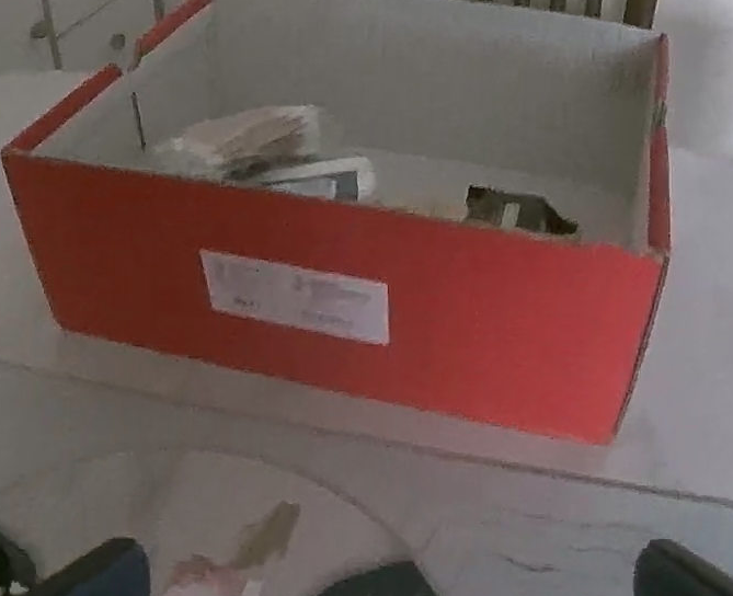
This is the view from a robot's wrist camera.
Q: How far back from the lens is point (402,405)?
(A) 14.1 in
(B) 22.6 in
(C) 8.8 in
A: (A)
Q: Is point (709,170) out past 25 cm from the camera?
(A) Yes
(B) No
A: (A)
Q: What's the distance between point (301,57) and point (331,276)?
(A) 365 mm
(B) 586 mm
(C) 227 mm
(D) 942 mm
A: (C)
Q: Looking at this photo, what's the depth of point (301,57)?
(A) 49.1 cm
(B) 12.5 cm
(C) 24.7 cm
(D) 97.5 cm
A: (A)
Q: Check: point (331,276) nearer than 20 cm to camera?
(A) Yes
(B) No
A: (B)
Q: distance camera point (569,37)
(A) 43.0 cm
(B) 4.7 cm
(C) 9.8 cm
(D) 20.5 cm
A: (A)
